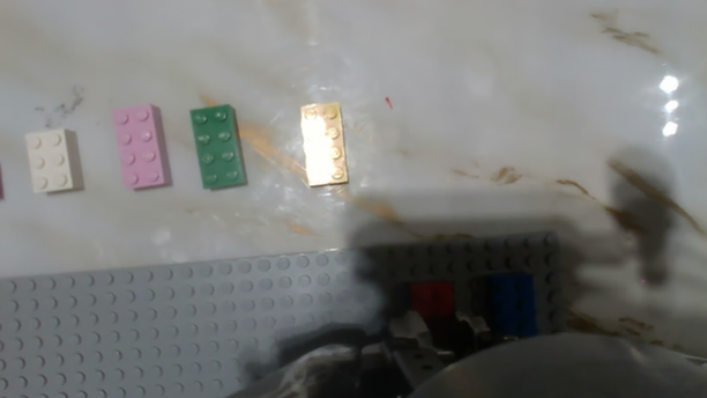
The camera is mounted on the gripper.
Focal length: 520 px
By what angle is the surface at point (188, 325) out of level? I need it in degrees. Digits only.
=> 1
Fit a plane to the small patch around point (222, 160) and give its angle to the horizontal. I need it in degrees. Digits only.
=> 3
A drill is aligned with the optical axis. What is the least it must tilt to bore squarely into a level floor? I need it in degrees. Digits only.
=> 2
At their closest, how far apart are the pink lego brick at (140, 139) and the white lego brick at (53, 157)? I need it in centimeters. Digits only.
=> 1.8
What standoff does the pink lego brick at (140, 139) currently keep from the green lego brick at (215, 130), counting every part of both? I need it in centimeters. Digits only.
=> 1.2
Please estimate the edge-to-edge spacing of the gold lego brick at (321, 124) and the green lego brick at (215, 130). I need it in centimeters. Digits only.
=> 2.4
